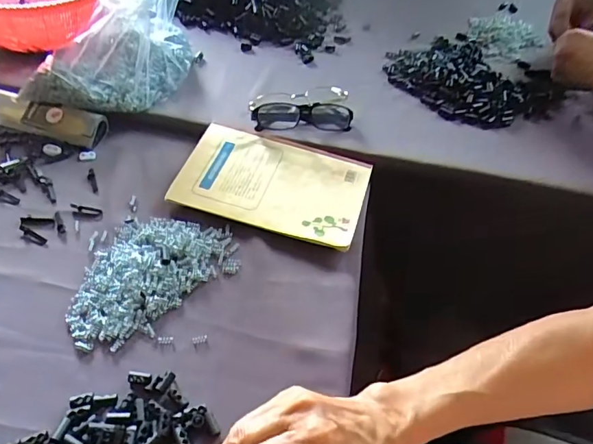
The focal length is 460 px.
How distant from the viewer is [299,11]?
2.759ft

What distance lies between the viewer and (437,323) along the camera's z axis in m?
1.07

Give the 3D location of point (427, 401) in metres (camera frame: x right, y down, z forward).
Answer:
(0.091, 0.125, 0.325)

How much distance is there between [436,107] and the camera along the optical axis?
67.9cm

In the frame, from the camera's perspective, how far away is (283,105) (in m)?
0.60

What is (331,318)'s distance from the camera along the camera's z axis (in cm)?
43.8

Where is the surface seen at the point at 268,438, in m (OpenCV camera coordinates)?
(-0.017, 0.130, 0.274)

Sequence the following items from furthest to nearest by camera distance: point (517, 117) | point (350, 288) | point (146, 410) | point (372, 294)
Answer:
point (372, 294) → point (517, 117) → point (350, 288) → point (146, 410)

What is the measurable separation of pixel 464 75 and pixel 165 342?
57.2 cm

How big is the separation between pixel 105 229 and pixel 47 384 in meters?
0.17

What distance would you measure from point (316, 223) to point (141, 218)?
0.19m

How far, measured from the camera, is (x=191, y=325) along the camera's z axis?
1.354 ft

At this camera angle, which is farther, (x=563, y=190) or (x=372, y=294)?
(x=372, y=294)

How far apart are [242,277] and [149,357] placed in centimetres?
11.9

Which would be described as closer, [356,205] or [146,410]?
[146,410]

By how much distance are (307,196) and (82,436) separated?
0.33 m

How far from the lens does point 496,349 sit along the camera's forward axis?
14.47 inches

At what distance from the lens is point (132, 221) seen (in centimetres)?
49.1

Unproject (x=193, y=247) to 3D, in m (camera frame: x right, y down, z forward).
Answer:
(-0.105, 0.026, 0.464)

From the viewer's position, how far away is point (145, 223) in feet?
1.59

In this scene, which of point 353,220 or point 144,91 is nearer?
point 353,220

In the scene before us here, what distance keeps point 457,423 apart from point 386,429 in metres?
0.06

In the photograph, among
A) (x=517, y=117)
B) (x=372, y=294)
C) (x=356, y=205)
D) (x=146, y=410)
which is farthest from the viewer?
(x=372, y=294)
